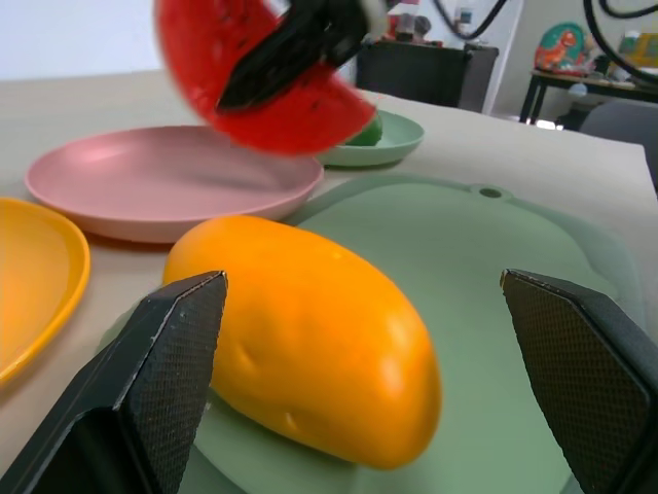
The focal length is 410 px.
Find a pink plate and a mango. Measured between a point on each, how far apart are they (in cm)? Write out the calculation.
Pink plate: pixel (192, 185), depth ≈ 30.6 cm
Mango: pixel (325, 357), depth ≈ 10.5 cm
Offset across the image ≈ 12.7 cm
Depth offset = 30.6 - 10.5 = 20.1 cm
Distance = √(offset across the image² + depth offset²) = √(12.7² + 20.1²) = 23.8 cm
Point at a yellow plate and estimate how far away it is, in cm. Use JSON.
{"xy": [44, 249], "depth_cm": 20.9}
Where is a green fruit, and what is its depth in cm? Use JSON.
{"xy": [371, 136], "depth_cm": 39.9}
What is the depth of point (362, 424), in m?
0.101
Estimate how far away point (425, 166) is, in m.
0.408
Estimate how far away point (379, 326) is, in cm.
10.9
